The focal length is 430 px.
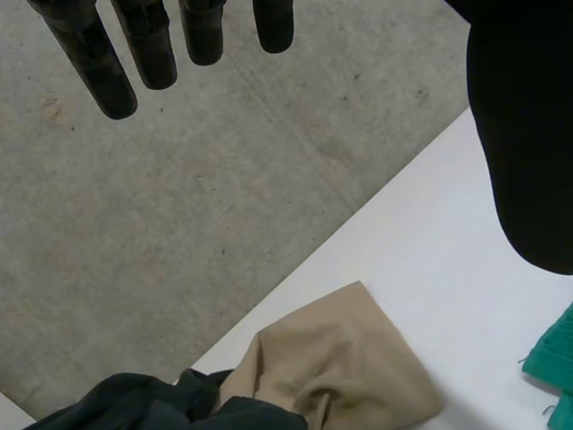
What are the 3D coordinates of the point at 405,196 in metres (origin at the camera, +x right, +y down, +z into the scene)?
(0.171, -0.027, 0.622)

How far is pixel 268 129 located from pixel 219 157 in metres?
0.09

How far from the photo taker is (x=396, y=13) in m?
0.70

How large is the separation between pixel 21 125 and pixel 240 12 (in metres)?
0.35

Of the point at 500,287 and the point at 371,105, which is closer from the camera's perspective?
the point at 500,287

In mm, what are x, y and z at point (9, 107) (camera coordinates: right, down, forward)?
(-373, -145, 578)

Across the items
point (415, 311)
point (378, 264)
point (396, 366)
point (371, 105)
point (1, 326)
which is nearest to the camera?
point (396, 366)

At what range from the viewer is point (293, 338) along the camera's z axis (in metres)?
0.46

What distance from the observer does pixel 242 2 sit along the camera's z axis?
25.20 inches

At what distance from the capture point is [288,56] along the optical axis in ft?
2.18

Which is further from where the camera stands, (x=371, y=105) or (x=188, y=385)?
(x=371, y=105)

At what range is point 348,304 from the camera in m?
0.45

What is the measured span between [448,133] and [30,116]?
0.63 metres

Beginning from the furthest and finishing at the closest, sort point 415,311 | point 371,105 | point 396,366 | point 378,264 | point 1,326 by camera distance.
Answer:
1. point 371,105
2. point 1,326
3. point 378,264
4. point 415,311
5. point 396,366

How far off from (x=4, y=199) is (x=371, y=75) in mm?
574

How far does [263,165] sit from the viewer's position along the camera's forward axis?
2.206ft

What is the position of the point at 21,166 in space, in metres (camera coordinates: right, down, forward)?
(-0.363, -0.066, 0.589)

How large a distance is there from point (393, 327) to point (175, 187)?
393mm

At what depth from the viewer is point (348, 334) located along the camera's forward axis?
383 millimetres

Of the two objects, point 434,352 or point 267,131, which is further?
point 267,131

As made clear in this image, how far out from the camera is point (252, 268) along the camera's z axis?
0.68 m

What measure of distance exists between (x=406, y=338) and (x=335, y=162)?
1.264ft

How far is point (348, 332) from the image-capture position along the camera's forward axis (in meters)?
0.39
